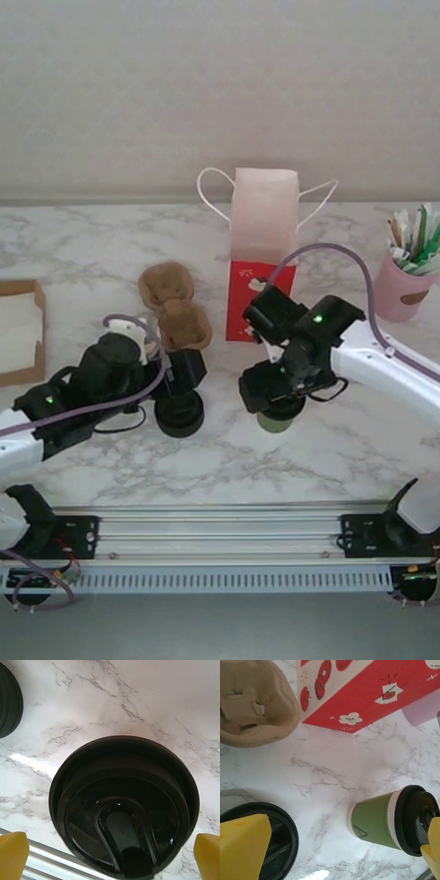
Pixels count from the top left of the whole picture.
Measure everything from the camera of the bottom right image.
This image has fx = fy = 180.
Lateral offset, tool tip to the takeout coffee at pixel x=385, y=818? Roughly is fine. For the takeout coffee at pixel x=385, y=818: 4 cm right.
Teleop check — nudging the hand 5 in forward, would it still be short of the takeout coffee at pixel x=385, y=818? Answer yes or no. no
